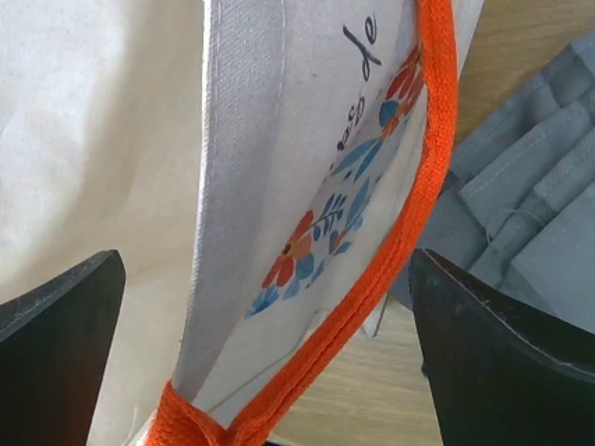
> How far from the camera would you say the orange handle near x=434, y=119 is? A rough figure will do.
Maybe 22 cm.
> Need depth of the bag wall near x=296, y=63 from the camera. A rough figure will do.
Estimated at 13 cm.
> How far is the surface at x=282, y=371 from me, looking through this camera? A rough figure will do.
Close to 18 cm.
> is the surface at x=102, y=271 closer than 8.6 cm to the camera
No.
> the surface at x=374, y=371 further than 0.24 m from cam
Yes.
